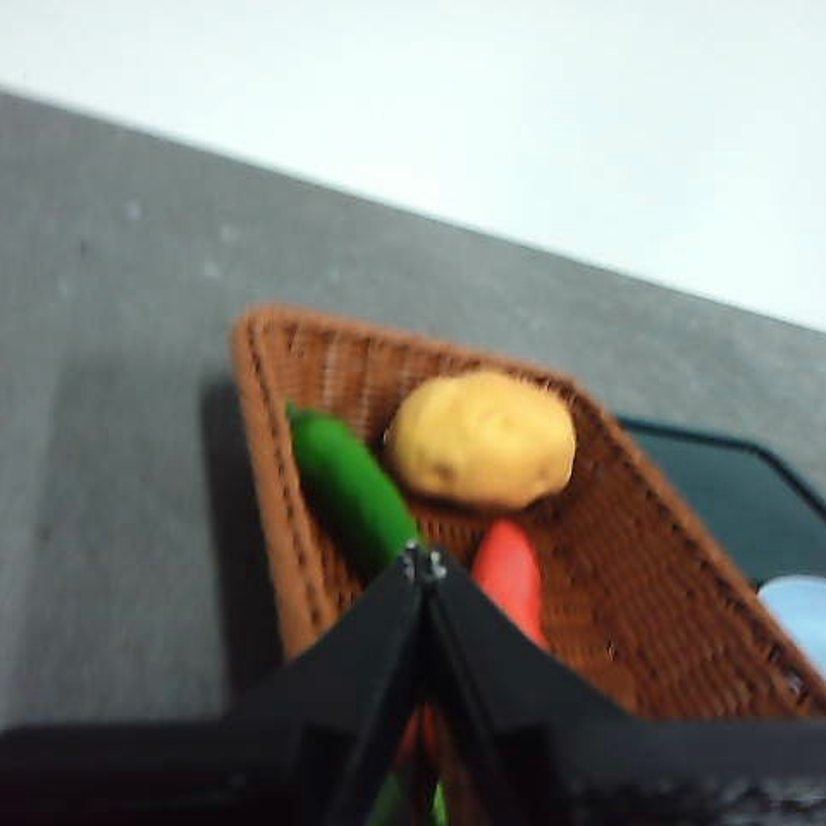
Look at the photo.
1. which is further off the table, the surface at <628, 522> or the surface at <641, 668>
the surface at <628, 522>
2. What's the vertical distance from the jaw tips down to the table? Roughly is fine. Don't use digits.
thirteen centimetres
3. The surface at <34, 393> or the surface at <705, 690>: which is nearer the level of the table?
the surface at <34, 393>
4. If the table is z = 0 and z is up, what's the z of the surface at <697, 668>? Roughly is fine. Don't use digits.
three centimetres
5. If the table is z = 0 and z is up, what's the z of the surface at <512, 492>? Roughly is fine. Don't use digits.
four centimetres
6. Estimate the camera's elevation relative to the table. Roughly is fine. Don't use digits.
twenty-one centimetres
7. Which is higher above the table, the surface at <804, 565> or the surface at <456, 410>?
the surface at <456, 410>
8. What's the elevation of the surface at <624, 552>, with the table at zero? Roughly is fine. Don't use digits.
three centimetres
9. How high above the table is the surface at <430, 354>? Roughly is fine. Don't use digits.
five centimetres
